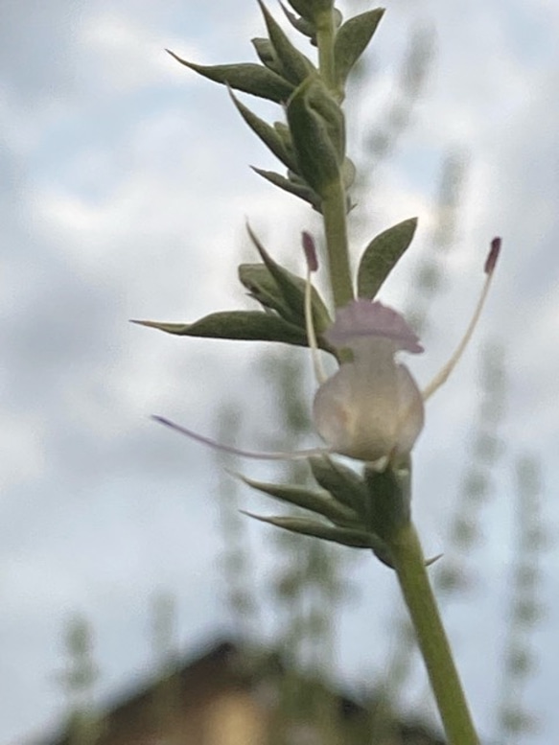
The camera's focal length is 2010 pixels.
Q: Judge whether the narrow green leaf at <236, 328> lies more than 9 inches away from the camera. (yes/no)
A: no
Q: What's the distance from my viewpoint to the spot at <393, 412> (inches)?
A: The spot at <393, 412> sits about 6.6 inches away.
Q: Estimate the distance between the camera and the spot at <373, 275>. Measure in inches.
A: It's 6.9 inches away.
